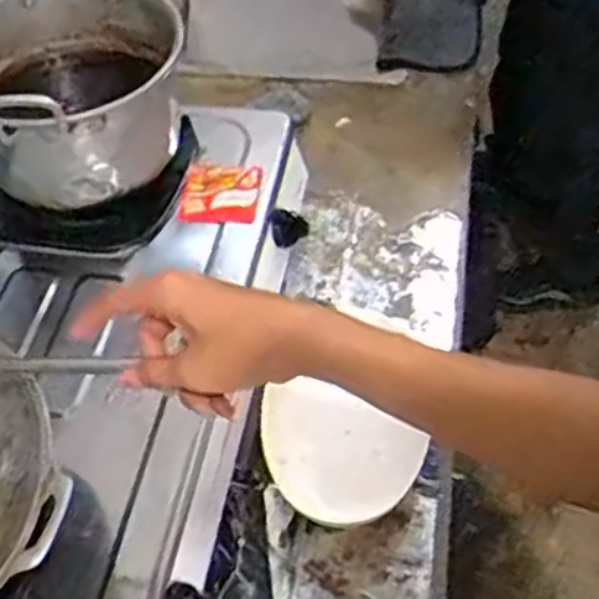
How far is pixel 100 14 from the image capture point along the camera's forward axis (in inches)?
34.11

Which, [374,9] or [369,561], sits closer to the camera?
[369,561]

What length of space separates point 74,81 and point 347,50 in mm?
475

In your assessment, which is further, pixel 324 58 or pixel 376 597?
pixel 324 58

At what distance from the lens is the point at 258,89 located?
3.656 ft

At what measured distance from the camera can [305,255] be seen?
948 mm

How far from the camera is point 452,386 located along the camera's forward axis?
1.544ft

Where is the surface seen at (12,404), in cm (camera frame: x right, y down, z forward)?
(-21.5, 7.9, 63.5)

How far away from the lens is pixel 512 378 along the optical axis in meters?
0.471

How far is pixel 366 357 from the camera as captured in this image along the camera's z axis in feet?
1.532

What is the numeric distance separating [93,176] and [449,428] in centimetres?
44.3

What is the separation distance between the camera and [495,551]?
0.739 m

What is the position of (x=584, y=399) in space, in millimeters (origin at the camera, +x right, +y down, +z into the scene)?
(156, 55, 468)

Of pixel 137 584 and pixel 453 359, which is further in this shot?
pixel 137 584

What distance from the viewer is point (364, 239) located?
963 millimetres

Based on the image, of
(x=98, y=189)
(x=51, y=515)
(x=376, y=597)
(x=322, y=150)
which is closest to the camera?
(x=51, y=515)

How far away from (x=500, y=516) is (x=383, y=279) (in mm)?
289

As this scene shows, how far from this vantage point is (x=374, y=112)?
109.6cm

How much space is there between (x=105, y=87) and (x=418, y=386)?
23.07 inches

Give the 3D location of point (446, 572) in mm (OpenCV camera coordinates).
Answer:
(126, 235, 732)

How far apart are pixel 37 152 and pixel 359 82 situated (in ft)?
1.641

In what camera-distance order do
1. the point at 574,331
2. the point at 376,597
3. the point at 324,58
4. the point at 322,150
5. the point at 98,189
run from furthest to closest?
the point at 574,331 → the point at 324,58 → the point at 322,150 → the point at 98,189 → the point at 376,597

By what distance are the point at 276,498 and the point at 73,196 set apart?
341 millimetres
